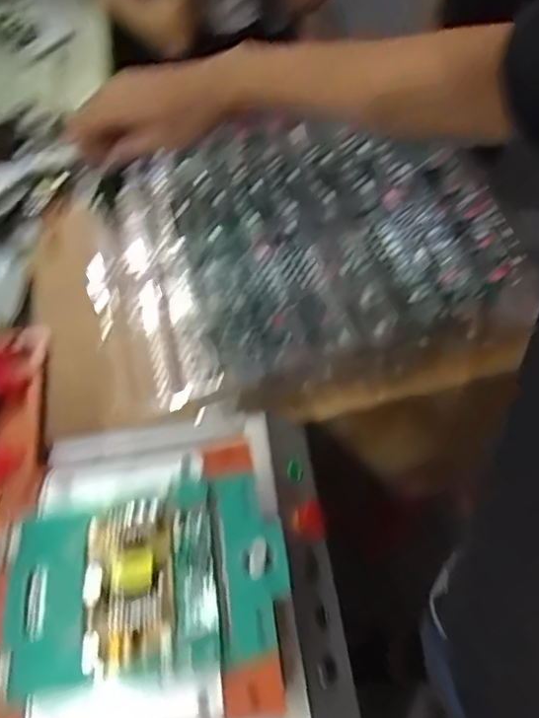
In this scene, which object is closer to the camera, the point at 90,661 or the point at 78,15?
the point at 90,661

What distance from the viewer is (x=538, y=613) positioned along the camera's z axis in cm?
46.5

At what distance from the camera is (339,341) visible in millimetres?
614

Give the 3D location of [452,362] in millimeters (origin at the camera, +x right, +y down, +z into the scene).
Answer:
(198, 4, 624)

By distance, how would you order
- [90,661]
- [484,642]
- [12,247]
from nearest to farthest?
[90,661] → [484,642] → [12,247]

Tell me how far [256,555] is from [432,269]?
0.352 metres

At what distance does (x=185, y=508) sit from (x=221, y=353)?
19.2 cm

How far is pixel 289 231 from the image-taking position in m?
0.655

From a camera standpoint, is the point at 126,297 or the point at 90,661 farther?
the point at 126,297

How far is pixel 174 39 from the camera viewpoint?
1.171 metres

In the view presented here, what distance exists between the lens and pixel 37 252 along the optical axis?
2.713 feet

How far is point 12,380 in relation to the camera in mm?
573

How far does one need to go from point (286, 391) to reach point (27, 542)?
0.870 ft

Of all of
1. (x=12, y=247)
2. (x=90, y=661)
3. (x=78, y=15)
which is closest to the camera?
(x=90, y=661)

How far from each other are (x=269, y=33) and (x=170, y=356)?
3.373ft

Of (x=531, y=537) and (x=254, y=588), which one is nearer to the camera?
(x=254, y=588)

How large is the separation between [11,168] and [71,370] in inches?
17.82

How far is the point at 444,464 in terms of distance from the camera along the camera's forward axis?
85.1cm

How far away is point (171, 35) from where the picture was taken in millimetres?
1159

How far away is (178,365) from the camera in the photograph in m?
0.600

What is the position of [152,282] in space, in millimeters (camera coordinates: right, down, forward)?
(-126, -83, 636)

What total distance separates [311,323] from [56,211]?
0.467 meters

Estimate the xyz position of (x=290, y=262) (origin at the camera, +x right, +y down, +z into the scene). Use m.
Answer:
(0.024, -0.106, 0.645)
